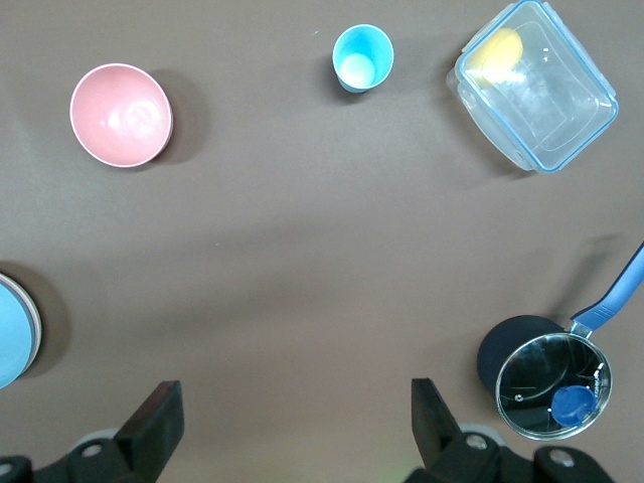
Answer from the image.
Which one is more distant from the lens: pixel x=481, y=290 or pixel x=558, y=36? Pixel x=481, y=290.
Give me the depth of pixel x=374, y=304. 24.7 in.
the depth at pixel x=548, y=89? 21.1 in.
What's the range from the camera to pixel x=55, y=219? 23.7 in.
